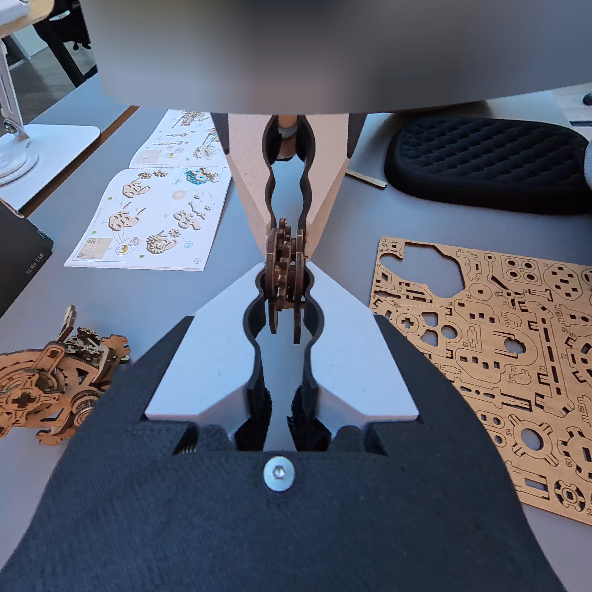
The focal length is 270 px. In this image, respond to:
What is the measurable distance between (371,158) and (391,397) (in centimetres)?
30.1

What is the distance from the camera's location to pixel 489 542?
4.5 cm

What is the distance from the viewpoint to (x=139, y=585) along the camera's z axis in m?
0.039

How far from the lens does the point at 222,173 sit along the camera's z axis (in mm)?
297

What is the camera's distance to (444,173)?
0.251 metres

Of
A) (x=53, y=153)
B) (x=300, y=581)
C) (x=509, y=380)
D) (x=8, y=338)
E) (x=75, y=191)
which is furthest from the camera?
(x=53, y=153)

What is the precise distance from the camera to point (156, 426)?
0.204ft

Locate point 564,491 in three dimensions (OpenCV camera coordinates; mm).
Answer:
(136, 99, 145)

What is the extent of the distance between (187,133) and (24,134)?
0.790 feet

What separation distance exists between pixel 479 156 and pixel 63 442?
0.413 meters

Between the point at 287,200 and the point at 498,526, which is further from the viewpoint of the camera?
the point at 287,200

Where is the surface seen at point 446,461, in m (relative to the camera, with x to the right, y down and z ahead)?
(0.031, 0.034, 0.058)

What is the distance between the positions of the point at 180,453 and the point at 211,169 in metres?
0.316

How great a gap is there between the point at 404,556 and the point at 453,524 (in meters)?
0.010

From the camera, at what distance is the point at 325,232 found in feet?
0.816

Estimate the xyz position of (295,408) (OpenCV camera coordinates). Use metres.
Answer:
(-0.001, 0.070, 0.172)

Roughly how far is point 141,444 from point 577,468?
21.1 centimetres

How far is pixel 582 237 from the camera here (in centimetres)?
22.8

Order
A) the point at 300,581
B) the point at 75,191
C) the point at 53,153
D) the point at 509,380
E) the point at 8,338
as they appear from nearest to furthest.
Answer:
the point at 300,581, the point at 509,380, the point at 8,338, the point at 75,191, the point at 53,153

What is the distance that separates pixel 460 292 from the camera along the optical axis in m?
0.209

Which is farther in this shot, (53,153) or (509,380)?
(53,153)

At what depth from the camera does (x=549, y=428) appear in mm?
159

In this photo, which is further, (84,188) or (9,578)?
(84,188)
